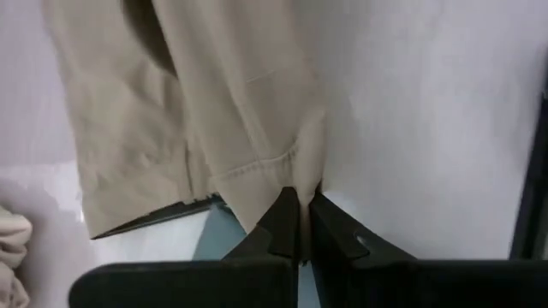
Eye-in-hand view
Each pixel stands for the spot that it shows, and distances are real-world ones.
distance from the spot at (447, 102) to the spot at (437, 249): 12.1cm.
the spot at (422, 74) z-depth: 22.6cm.
the spot at (458, 243) distance from viewpoint: 22.4cm.
lens-to-spot at (437, 249) distance: 22.9cm.
true distance the spot at (422, 74) to the spot at (292, 241): 21.6cm.
